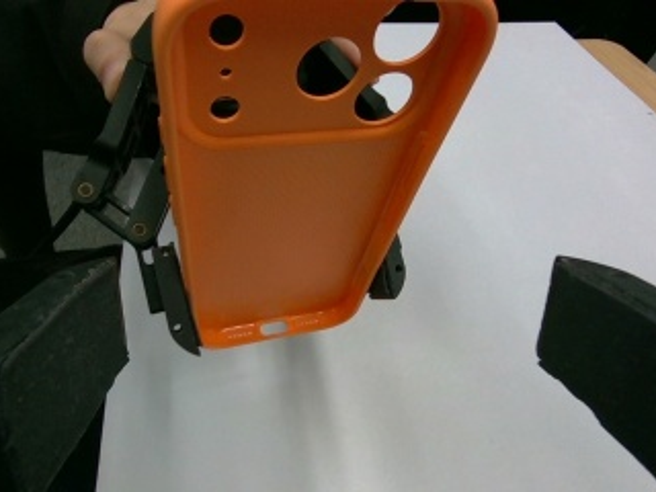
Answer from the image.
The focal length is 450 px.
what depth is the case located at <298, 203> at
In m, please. 0.140 m.
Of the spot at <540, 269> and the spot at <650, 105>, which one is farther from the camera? The spot at <650, 105>.
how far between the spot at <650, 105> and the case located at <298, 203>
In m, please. 0.530 m.
